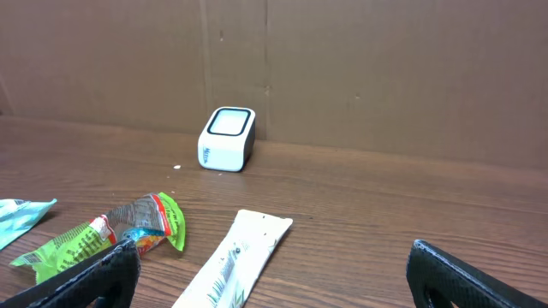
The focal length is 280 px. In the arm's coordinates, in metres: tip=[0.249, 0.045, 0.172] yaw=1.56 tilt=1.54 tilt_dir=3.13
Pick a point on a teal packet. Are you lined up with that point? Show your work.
Teal packet: pixel (21, 213)
Spot straight below the gripper: below the picture
Gap right in the picture ≈ -0.328 m
Gap up in the picture ≈ 0.219 m
Picture right, in the arm's axes = (cos(yaw), sin(yaw)) = (cos(1.56), sin(1.56)) = (0.011, 1.000)
Picture up, in the arm's axes = (-sin(yaw), cos(yaw)) = (-1.000, 0.011)
Move = gap right * picture right + gap up * picture up = -0.328 * (0.011, 1.000) + 0.219 * (-1.000, 0.011) = (-0.223, -0.326) m
Goal = tip + move = (0.249, 0.045) + (-0.223, -0.326) = (0.026, -0.281) m
Distance to move = sqrt((-0.223)^2 + (-0.326)^2) = 0.395 m
Lined up (within 0.02 m)? 0.395 >= 0.02, so no
